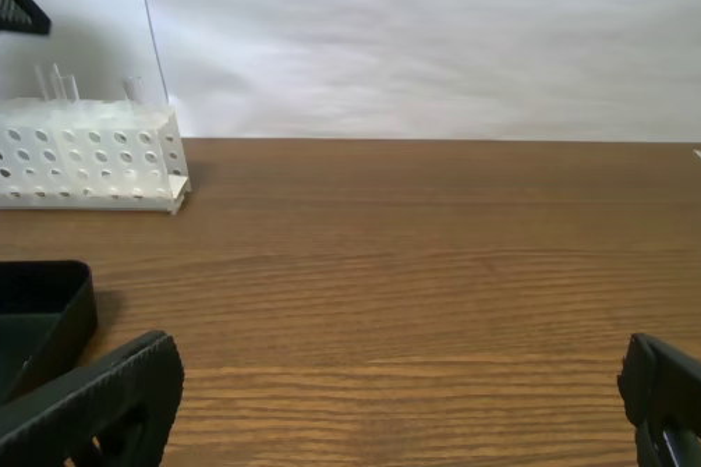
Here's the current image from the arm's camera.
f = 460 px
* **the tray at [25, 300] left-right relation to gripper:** left
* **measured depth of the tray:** 31.6 cm
